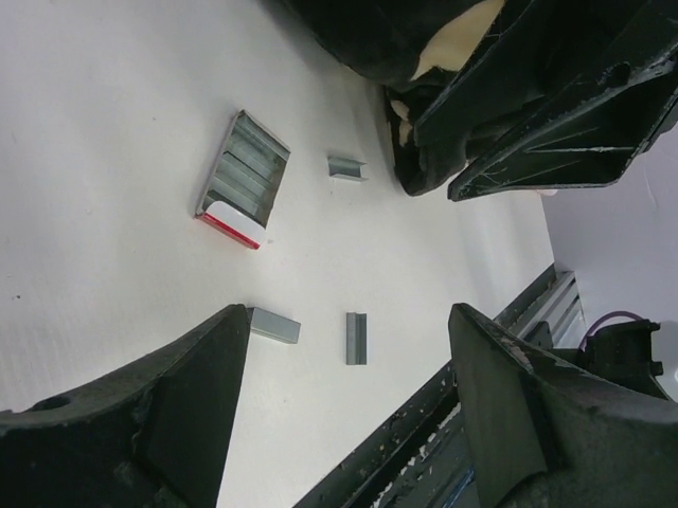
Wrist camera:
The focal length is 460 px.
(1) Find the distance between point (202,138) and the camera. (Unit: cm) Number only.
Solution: 25
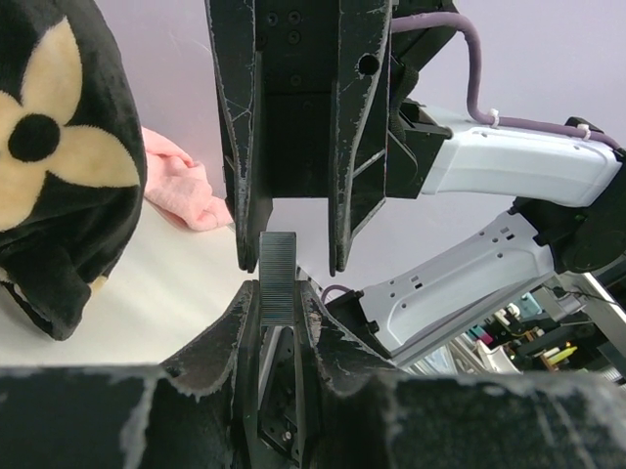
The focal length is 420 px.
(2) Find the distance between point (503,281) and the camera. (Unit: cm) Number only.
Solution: 45
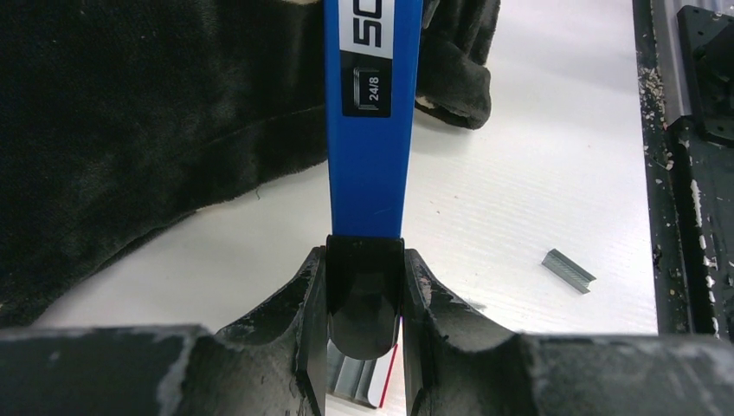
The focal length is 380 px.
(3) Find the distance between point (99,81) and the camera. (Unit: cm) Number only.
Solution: 16
